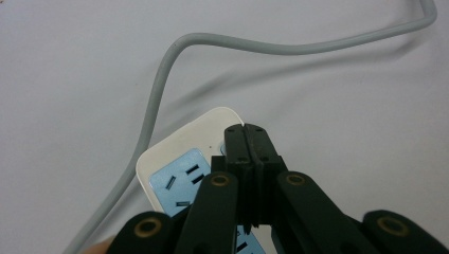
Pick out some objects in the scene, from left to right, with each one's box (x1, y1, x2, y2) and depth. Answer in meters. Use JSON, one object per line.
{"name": "gray cable", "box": [64, 0, 437, 254], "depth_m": 0.158}
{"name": "white power strip", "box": [137, 108, 275, 254], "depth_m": 0.134}

